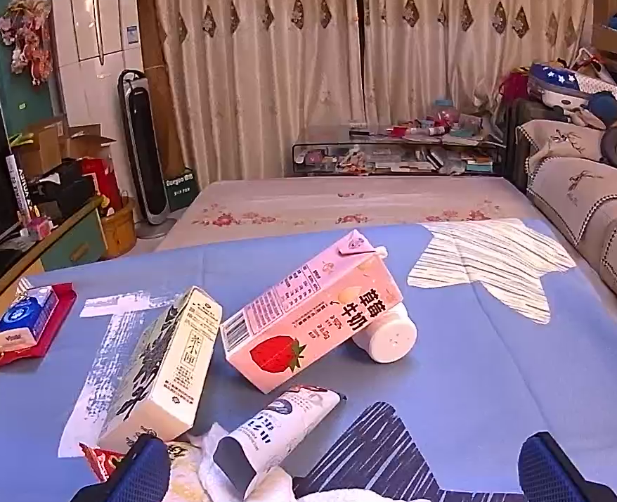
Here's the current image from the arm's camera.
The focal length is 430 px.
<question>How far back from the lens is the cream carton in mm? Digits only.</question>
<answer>235</answer>
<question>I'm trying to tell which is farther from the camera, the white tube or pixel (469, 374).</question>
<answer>pixel (469, 374)</answer>
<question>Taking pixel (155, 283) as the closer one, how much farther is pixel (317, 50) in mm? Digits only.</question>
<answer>2185</answer>
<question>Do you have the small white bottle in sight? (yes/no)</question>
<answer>yes</answer>
